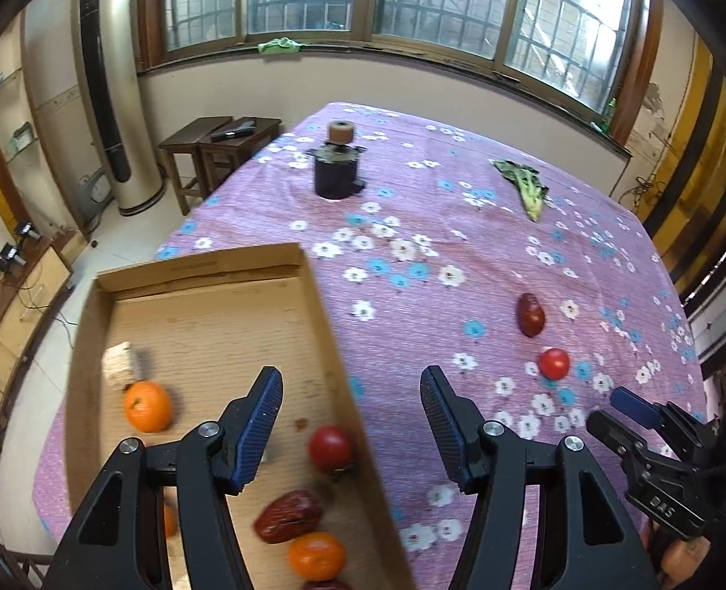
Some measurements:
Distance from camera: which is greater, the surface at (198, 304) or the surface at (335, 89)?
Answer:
the surface at (335, 89)
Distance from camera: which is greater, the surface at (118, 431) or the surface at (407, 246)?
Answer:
the surface at (407, 246)
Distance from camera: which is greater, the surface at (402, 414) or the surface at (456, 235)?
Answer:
the surface at (456, 235)
